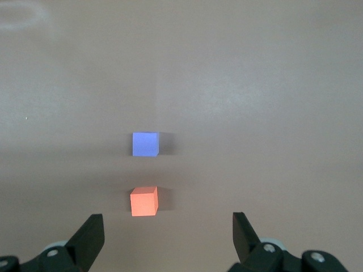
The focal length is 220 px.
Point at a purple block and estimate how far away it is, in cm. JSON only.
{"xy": [146, 143], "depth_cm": 55.3}
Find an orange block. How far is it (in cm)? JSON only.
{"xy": [144, 201], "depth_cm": 57.2}
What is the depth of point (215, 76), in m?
0.591
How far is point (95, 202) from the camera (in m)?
0.638
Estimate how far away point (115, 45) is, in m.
0.587
